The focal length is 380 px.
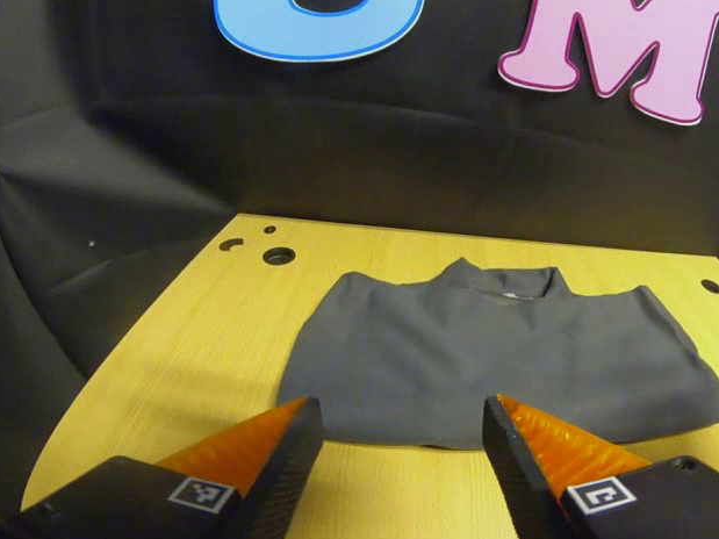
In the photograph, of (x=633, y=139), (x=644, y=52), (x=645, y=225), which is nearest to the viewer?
(x=644, y=52)

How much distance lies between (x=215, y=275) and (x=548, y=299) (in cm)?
49.7

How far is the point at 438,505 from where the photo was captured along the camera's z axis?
245 mm

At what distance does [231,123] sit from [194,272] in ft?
0.89

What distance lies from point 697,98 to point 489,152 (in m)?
0.37

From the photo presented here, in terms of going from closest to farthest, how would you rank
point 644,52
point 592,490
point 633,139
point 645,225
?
point 592,490, point 644,52, point 633,139, point 645,225

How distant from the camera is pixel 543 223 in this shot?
0.58 metres

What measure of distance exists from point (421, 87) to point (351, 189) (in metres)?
0.23

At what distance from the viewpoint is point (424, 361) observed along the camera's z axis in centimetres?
37.9

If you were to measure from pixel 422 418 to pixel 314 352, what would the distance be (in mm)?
146

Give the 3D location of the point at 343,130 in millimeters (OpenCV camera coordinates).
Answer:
(-28, -230, 512)

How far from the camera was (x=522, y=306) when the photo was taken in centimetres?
47.7

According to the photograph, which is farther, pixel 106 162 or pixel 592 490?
pixel 106 162

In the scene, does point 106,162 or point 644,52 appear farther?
point 106,162

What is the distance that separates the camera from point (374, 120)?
1.603 feet

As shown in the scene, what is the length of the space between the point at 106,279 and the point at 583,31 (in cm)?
93.4

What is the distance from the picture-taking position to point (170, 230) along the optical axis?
67.1 cm

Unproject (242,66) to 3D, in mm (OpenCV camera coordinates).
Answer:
(-179, -322, 441)

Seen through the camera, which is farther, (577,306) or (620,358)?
(577,306)

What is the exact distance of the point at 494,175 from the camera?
0.52m

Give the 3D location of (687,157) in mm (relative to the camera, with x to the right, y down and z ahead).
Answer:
(531, -198, 405)

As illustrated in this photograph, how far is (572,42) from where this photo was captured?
1.097 feet

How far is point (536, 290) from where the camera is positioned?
1.683ft
